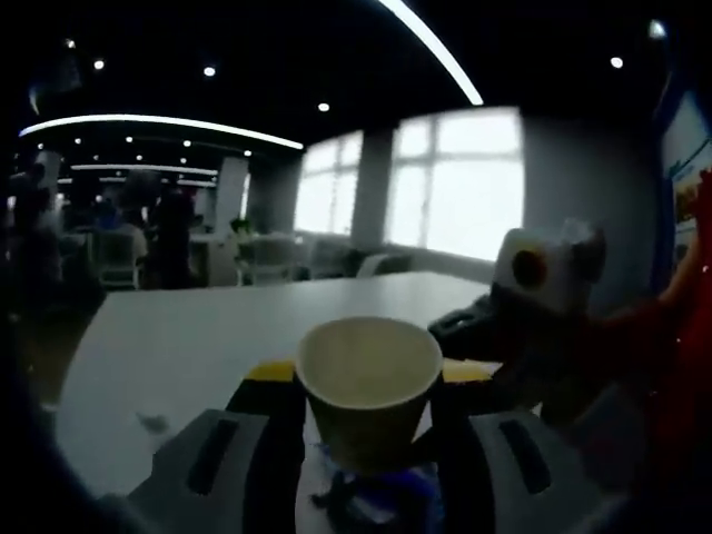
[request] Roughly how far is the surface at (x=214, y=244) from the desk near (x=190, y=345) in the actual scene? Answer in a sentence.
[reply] The segment joining the surface at (x=214, y=244) and the desk near (x=190, y=345) has a length of 2.64m.
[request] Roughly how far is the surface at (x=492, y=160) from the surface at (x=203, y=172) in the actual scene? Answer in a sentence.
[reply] The segment joining the surface at (x=492, y=160) and the surface at (x=203, y=172) has a length of 6.25m.
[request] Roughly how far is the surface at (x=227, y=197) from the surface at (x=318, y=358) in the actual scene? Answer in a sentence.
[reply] The segment joining the surface at (x=227, y=197) and the surface at (x=318, y=358) has a length of 5.90m.
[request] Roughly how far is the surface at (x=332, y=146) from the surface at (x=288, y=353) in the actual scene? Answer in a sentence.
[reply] The segment joining the surface at (x=332, y=146) and the surface at (x=288, y=353) has a length of 4.16m.
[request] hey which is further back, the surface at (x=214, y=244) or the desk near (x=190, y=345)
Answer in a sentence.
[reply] Comparing how far the surface at (x=214, y=244) and the desk near (x=190, y=345) are from the camera, the farther is the surface at (x=214, y=244).
